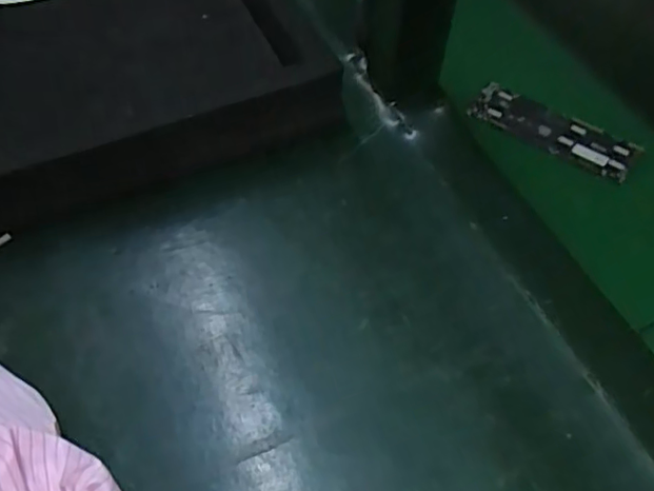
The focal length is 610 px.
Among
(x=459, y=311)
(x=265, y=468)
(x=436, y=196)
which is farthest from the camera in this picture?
(x=436, y=196)

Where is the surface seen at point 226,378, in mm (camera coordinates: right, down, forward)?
(-56, 74, 340)

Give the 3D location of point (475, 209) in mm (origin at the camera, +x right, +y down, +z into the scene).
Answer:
(97, -24, 404)

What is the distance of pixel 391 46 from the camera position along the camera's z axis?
0.446 meters

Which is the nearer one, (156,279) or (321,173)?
(156,279)

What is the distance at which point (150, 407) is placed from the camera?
332mm

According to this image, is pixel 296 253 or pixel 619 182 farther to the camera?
pixel 619 182

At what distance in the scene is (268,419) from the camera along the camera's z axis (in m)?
0.327

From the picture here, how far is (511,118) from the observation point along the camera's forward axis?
0.462m

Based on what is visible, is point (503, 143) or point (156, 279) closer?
point (156, 279)

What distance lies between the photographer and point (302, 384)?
1.109 ft

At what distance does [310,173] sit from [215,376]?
16.2 cm

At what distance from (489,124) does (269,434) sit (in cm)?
27.6

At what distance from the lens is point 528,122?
0.458 meters

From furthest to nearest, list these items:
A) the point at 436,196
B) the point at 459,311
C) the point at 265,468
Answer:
the point at 436,196 > the point at 459,311 > the point at 265,468

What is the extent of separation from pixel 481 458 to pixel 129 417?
0.187 meters

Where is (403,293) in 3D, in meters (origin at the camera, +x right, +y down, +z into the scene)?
(0.047, 0.029, 0.374)

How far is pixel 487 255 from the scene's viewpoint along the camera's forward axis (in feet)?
1.258

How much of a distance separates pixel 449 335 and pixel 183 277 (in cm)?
16.4

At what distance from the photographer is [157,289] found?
1.235 feet

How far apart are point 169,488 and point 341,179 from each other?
0.224 m

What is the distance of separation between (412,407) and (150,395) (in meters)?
0.143

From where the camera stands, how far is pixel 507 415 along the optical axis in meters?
0.328
